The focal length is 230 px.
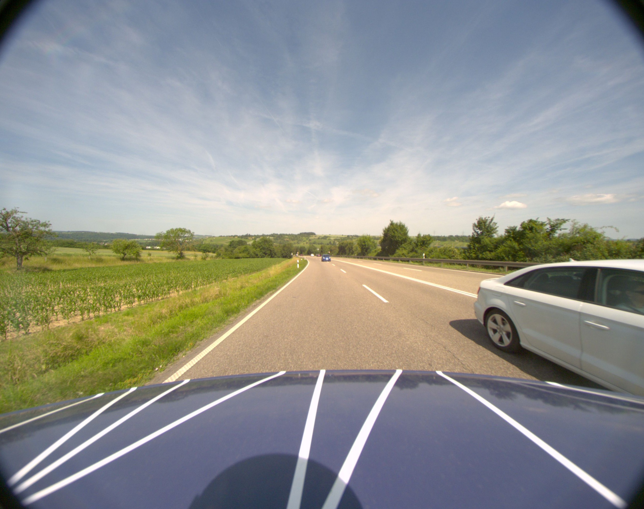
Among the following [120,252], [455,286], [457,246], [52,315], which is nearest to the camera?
[455,286]

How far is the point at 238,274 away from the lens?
83.8 feet

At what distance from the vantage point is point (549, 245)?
49.5 ft

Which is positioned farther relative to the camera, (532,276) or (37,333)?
(37,333)

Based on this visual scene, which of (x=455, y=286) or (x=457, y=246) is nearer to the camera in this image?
(x=455, y=286)

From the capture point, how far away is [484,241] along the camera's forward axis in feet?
69.3

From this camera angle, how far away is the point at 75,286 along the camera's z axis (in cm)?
1390

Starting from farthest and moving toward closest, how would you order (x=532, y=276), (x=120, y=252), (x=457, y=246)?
1. (x=120, y=252)
2. (x=457, y=246)
3. (x=532, y=276)

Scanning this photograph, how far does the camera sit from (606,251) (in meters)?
11.7

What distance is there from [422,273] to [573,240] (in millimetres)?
8860

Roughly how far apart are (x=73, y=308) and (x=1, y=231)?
25.4m

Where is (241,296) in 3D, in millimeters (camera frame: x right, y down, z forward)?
(-3365, 1615, 9345)

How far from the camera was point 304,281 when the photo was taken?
13974 mm

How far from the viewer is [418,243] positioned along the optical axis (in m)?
35.1

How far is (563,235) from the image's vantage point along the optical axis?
1467 cm

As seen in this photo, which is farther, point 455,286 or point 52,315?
point 52,315

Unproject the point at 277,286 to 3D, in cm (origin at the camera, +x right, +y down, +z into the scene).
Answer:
(-231, 149, 1141)

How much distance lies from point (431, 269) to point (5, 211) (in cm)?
4163

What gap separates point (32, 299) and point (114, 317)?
224 inches

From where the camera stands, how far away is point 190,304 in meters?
7.48

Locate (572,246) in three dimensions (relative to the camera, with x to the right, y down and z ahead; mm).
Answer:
(15173, -609, 13766)

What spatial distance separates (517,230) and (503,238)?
1.65 metres

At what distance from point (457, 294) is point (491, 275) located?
0.81 m
